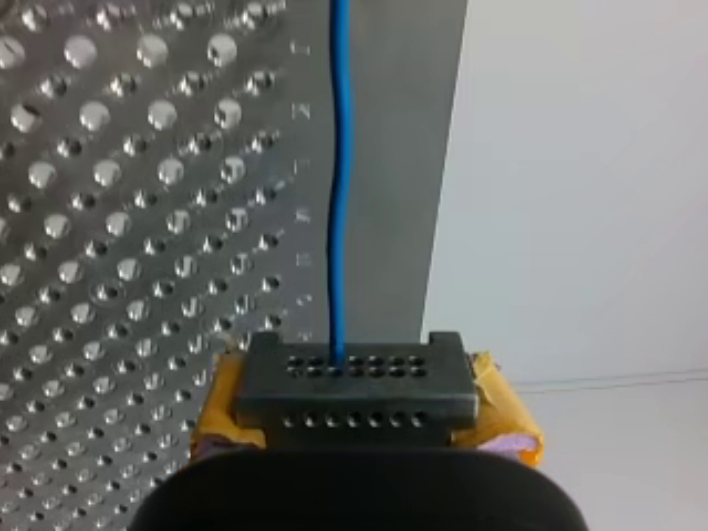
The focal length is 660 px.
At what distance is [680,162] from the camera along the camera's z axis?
41.75 inches

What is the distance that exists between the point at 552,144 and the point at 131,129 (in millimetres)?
891

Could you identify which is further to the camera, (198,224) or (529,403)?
(529,403)

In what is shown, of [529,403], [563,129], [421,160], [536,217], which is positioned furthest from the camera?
[529,403]

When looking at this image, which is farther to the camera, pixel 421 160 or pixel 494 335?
pixel 494 335

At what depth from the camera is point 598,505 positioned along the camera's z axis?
110.9cm

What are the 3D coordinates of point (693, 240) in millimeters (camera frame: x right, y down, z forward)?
(581, -43, 1157)

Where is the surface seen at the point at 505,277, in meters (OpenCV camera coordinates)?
(0.261, 0.021, 1.153)

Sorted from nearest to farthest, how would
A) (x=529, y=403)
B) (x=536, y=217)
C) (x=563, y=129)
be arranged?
(x=563, y=129), (x=536, y=217), (x=529, y=403)

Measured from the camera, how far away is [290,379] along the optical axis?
114 mm

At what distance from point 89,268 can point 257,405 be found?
0.150m

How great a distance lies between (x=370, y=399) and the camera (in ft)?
0.359

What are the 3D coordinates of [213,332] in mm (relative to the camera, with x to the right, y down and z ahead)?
(-56, 27, 262)

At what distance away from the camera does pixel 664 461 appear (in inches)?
46.64

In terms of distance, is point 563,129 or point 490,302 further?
point 490,302

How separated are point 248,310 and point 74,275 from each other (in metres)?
0.064

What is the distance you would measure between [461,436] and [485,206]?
0.970 meters

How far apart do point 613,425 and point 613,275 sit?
291 mm

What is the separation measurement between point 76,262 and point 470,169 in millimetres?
837

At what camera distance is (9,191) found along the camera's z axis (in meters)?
0.214

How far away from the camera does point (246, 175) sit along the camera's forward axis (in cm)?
22.2

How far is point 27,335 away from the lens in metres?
0.251

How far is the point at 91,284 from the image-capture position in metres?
0.241
